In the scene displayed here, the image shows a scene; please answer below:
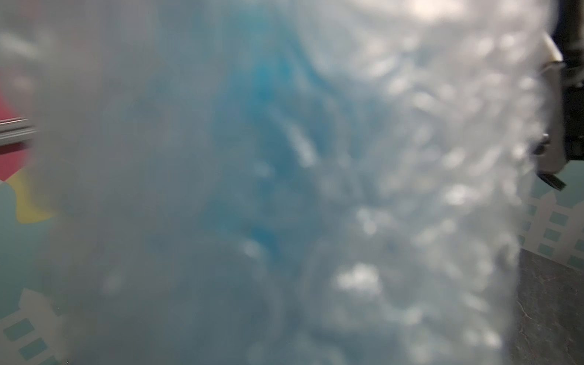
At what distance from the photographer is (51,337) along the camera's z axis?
1.772 ft

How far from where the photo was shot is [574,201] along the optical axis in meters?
0.51

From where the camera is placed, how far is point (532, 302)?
500 millimetres

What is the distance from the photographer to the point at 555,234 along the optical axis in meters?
0.56

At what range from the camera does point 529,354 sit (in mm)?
431

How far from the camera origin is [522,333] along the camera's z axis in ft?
1.50

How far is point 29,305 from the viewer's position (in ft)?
1.65

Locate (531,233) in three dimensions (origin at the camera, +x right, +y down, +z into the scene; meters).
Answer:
(0.609, 0.121, 0.586)

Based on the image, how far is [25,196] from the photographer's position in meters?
0.45

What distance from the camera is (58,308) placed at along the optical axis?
531mm
